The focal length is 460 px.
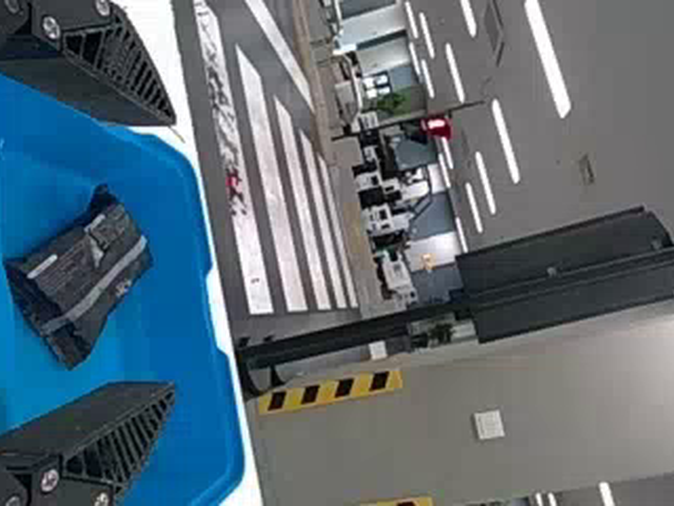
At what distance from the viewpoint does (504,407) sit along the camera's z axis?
2.232 metres

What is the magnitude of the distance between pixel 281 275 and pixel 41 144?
309.8cm

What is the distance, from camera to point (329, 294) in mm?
4870

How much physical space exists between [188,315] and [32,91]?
0.751ft

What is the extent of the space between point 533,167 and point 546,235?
13.892 ft

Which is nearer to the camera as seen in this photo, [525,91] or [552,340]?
[552,340]

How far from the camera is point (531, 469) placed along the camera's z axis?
2174mm

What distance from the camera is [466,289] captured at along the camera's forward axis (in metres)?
1.662

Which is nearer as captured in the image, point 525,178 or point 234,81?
point 234,81

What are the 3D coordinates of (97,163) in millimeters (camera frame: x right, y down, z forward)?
(-210, -79, 402)

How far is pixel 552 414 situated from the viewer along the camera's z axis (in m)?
2.180

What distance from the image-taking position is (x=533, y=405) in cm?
220.4

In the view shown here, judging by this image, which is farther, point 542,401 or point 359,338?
point 542,401

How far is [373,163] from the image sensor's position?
9471 mm

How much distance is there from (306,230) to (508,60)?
325.0cm

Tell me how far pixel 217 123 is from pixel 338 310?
2.827 m

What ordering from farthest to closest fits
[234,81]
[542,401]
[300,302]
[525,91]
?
[525,91]
[300,302]
[234,81]
[542,401]

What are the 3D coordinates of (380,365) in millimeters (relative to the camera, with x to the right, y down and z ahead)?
(244, 636, 2585)

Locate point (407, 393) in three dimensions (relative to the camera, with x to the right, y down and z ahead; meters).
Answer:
(0.363, 0.720, 2.349)

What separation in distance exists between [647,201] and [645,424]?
1827 millimetres

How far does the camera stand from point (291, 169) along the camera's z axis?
455.6 centimetres

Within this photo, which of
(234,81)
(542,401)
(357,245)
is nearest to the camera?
(542,401)

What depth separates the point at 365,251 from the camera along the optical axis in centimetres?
770.6
